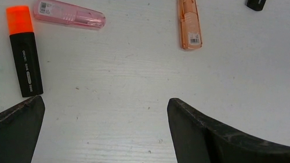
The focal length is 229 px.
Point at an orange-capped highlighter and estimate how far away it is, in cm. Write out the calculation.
Location: (24, 48)
Endpoints: (12, 52), (36, 49)
Apparent span = sqrt((36 - 12)**2 + (52 - 49)**2) = 24 px
Real span ~ 2.7 cm
Depth = focal length * real span / apparent span = 229 * 2.7 / 24 = 25.8 cm
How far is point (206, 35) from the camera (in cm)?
31.6
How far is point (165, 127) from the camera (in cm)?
29.6
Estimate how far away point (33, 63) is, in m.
0.26
